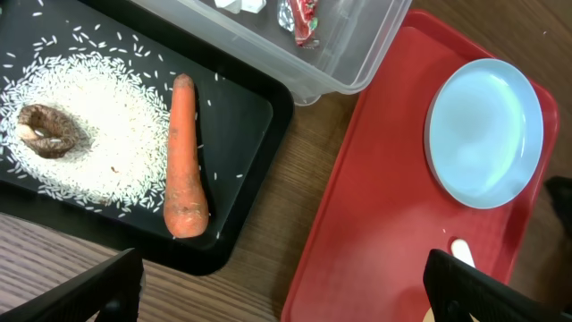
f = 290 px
If the carrot were dragged vertically to the bottom of the photo, would the bottom-left quarter contain it?
Answer:
yes
Of two statements, 'the carrot is left of the centre' and 'the carrot is right of the centre', which is false, the first or the second?
Answer:
the second
